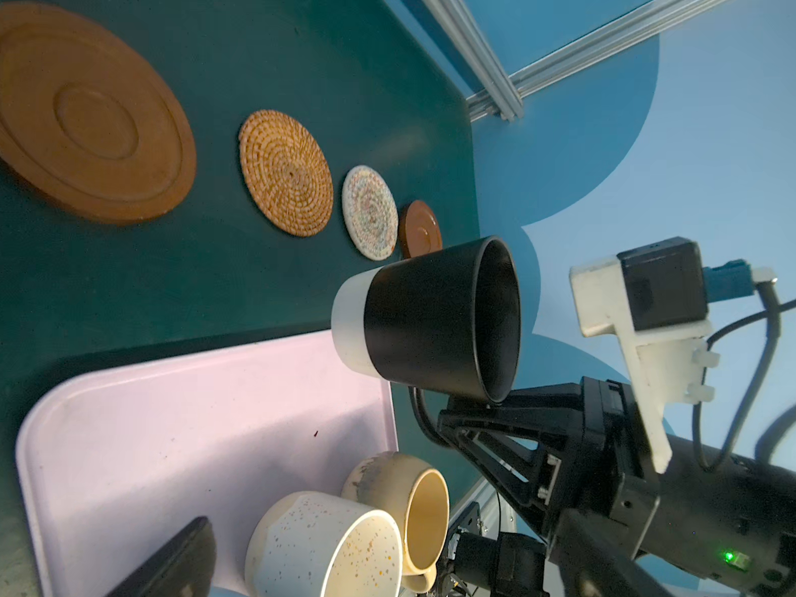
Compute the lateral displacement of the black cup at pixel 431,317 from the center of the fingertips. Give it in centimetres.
right: 2.7
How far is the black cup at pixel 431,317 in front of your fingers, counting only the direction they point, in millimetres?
100
